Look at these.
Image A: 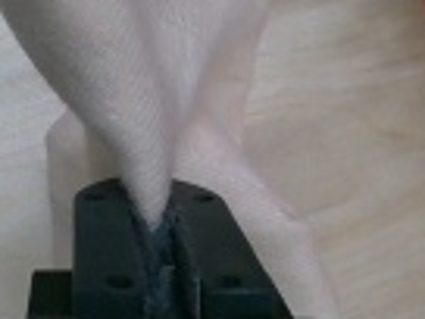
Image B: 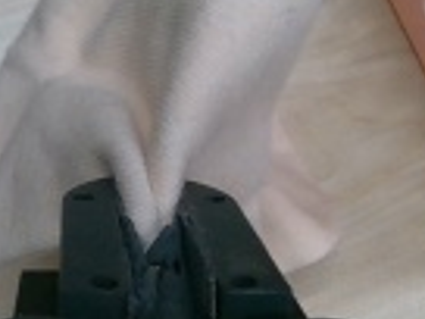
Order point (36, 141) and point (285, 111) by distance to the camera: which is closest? point (36, 141)
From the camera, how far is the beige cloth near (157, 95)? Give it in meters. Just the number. 0.125
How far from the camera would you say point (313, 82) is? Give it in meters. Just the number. 0.226
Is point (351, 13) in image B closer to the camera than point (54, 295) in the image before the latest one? Nope.
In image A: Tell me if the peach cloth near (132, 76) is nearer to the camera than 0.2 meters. Yep.
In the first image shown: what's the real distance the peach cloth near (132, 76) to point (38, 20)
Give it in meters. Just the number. 0.017
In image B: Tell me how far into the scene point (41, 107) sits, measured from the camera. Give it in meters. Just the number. 0.142
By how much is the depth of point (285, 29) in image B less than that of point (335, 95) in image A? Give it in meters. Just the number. 0.070
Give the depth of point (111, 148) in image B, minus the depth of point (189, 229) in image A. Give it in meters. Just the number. 0.024
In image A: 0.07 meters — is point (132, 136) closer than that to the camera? Nope.
